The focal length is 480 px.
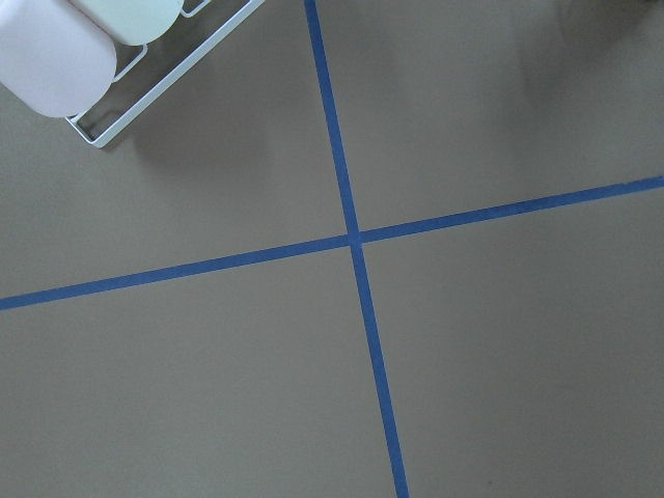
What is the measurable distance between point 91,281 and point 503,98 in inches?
15.19

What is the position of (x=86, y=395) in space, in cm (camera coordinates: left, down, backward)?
(20.8, 12.2, -40.8)

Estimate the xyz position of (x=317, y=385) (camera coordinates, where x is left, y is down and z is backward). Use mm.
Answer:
(12, 112, -403)

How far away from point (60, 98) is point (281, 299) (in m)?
0.22

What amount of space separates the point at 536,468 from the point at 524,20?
378 millimetres

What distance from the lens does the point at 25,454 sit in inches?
16.02

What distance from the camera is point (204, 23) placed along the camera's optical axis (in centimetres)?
42.1

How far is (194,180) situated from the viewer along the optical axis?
1.364 feet

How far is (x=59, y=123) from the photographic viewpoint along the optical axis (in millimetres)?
422

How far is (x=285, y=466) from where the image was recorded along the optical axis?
1.312 ft

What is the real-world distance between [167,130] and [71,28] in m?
0.12

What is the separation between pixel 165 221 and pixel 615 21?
42.4 centimetres

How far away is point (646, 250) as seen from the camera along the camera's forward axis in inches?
15.81

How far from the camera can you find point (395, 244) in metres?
0.41

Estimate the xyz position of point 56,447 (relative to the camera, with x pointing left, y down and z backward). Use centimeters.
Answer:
(23.3, 16.6, -40.6)

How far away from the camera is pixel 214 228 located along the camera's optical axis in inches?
16.26

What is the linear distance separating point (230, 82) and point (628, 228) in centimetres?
36.0

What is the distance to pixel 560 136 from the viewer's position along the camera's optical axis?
16.09 inches
